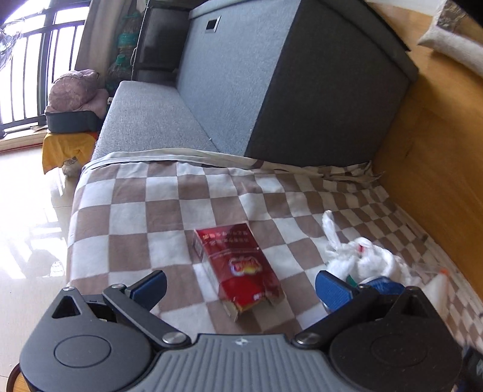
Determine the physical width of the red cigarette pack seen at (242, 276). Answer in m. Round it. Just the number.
0.05
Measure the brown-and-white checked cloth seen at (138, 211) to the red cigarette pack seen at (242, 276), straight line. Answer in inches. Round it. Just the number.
5
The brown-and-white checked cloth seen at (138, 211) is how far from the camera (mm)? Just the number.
212
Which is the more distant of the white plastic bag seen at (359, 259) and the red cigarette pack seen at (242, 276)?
white plastic bag
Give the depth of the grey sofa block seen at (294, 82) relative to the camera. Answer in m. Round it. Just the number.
0.27
